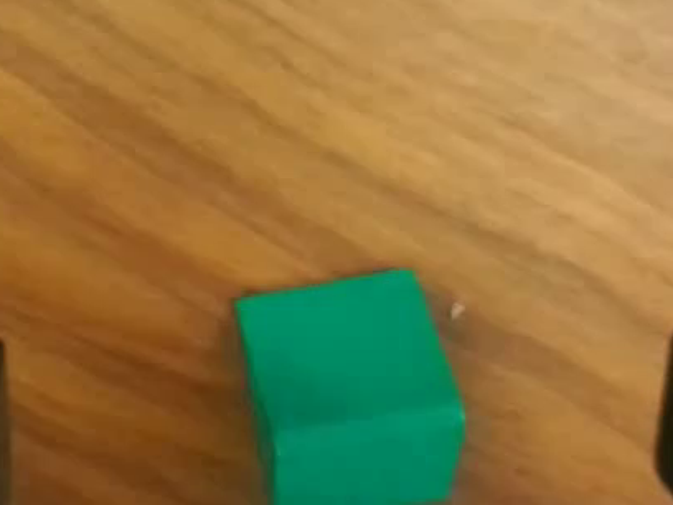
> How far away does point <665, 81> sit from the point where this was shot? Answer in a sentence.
The camera sees point <665, 81> at a depth of 20.5 cm.
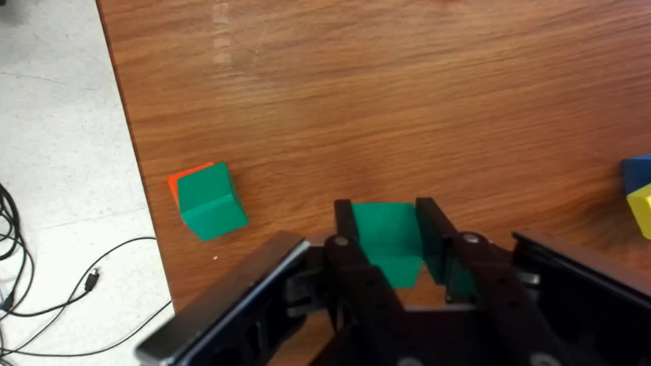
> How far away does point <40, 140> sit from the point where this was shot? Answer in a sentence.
The camera sees point <40, 140> at a depth of 90.1 cm.
